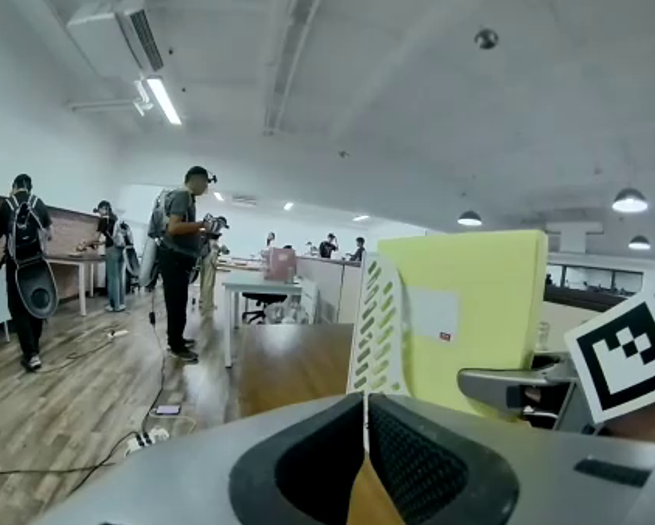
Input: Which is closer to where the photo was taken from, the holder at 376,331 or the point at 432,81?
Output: The holder at 376,331
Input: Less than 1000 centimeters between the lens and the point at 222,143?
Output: Yes
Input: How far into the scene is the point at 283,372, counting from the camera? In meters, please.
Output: 0.57 meters
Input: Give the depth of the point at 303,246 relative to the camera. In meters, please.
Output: 5.69 meters
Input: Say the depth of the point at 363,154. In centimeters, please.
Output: 487 centimeters
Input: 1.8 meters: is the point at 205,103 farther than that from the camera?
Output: Yes
